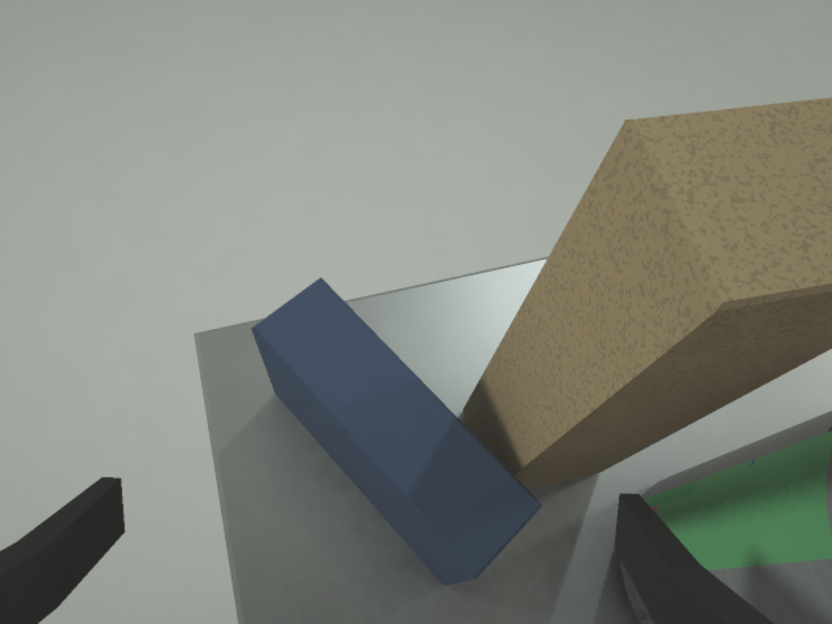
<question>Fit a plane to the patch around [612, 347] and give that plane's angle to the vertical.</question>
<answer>0 deg</answer>
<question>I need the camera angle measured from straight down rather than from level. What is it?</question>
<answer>26 deg</answer>
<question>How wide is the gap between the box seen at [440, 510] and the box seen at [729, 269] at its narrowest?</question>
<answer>0.5 cm</answer>
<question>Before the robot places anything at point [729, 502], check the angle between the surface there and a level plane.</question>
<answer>90 deg</answer>
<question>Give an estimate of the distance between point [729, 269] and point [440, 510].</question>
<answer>9.7 cm</answer>
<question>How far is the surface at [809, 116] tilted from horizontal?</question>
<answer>0 deg</answer>
